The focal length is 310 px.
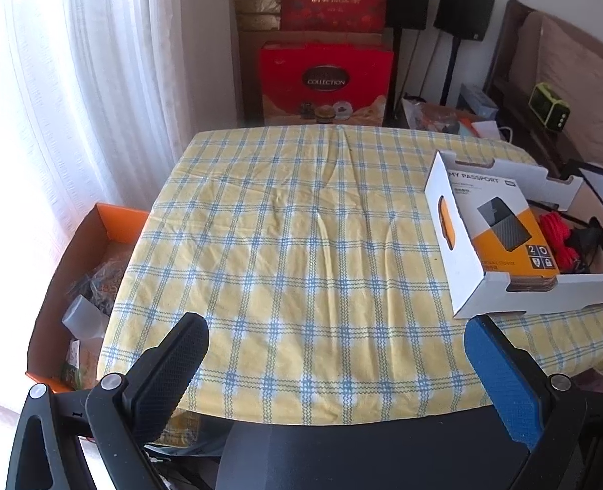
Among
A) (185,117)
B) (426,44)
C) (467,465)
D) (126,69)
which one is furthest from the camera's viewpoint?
(426,44)

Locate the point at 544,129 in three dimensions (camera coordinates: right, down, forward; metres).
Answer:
(0.609, -0.288, 0.554)

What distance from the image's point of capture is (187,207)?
0.338 metres

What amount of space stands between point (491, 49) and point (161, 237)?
1.283 m

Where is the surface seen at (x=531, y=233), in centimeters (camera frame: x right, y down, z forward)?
(22.2, -0.8, 23.7)

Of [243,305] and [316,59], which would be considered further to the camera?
[316,59]

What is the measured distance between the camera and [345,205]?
13.17 inches

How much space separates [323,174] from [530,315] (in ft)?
0.942

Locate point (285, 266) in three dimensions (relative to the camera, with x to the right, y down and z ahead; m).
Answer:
(-0.015, 0.020, 0.283)

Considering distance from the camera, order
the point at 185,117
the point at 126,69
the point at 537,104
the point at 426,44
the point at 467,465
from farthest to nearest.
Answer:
the point at 426,44 > the point at 537,104 > the point at 185,117 > the point at 126,69 > the point at 467,465

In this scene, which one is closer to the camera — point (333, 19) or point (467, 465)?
point (467, 465)

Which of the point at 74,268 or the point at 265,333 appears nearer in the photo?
the point at 265,333

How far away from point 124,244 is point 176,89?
27.2cm

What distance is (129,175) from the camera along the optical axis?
48.4cm

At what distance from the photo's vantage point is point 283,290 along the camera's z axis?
0.265m

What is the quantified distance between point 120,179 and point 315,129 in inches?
14.09

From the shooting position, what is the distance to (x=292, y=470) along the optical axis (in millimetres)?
185

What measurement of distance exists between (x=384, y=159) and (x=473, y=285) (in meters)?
0.242

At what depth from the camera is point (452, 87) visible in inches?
39.84

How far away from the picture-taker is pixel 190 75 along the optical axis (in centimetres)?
43.4

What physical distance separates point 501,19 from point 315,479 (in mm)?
1399

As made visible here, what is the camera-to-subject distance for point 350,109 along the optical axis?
28.70 inches

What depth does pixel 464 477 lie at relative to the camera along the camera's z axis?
166mm
